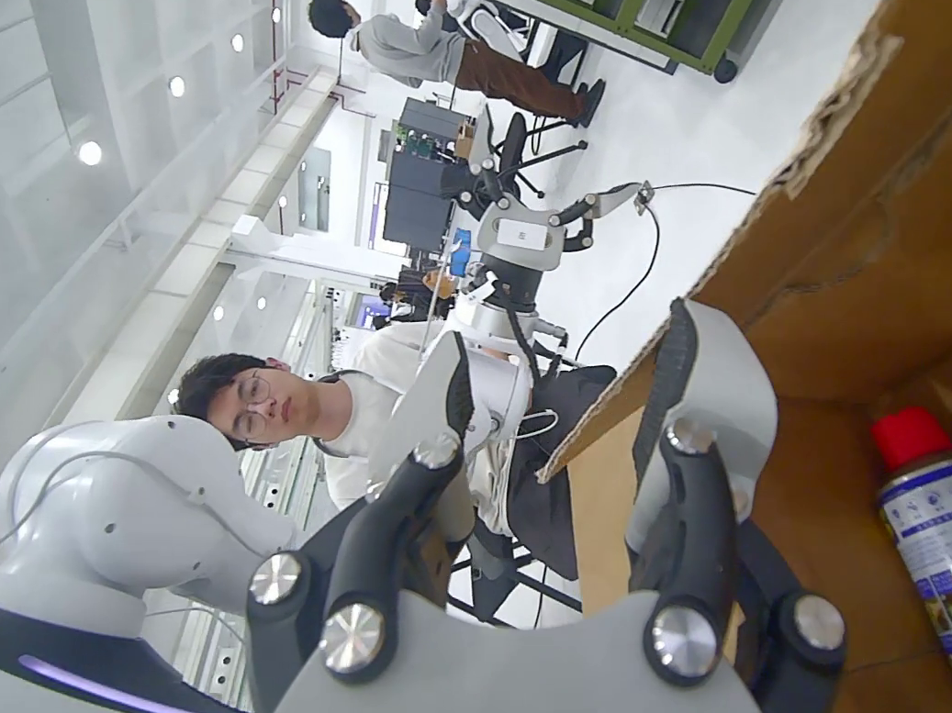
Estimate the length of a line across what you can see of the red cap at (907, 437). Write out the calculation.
Physical span ≈ 3.3 cm
Opposite edges: (878, 449), (939, 425)
Apparent span = √((939 − 878)² + (449 − 425)²) = 66 px
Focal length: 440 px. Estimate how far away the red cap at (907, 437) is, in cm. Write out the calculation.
Distance from the camera = focal length × physical span ÷ apparent span = 440 × 3.3 ÷ 66 = 22.0 cm
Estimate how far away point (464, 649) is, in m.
0.063
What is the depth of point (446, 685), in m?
0.060
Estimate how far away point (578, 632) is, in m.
0.064
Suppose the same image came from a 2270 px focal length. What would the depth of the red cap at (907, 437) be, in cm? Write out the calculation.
Distance from the camera = focal length × physical span ÷ apparent span = 2270 × 3.3 ÷ 66 = 113.5 cm
